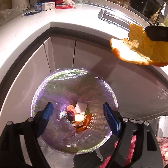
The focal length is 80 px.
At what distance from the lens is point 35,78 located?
20.2 centimetres

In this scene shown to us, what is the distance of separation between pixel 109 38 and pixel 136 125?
174mm

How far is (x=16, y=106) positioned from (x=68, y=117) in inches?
11.99

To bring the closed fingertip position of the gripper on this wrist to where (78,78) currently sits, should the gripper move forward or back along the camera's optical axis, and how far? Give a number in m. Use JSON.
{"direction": "forward", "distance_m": 0.137}

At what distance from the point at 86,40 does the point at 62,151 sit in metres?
0.30

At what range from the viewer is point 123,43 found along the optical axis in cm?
7.8

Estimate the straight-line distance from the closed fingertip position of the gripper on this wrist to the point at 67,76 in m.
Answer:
0.14

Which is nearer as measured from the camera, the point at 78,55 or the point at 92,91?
the point at 78,55

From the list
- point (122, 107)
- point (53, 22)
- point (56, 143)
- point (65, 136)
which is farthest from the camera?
point (122, 107)

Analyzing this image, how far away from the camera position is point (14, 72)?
0.11 meters

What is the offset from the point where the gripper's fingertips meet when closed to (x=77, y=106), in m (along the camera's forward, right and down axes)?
(0.297, -0.025, 0.089)

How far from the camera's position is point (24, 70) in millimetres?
140

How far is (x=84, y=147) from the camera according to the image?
176 mm

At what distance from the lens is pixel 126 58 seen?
0.07 m

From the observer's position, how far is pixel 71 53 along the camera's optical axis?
0.24 m

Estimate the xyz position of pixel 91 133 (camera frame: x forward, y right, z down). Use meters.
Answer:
(0.236, 0.029, 0.170)

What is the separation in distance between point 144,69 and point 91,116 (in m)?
0.34

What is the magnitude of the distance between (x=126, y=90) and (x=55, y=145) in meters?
0.35

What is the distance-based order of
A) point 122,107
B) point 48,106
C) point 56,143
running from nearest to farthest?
1. point 48,106
2. point 56,143
3. point 122,107

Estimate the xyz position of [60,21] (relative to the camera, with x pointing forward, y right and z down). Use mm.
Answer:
(143, -53, -151)

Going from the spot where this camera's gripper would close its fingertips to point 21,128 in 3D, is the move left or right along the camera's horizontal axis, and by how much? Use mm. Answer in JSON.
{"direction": "left", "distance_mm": 51}

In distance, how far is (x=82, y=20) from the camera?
6.46 inches

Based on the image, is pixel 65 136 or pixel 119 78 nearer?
pixel 65 136

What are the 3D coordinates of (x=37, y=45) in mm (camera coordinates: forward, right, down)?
(158, -113, -98)

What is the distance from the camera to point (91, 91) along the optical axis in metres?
0.32

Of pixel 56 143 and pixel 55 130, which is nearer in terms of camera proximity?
pixel 56 143

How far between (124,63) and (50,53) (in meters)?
0.24
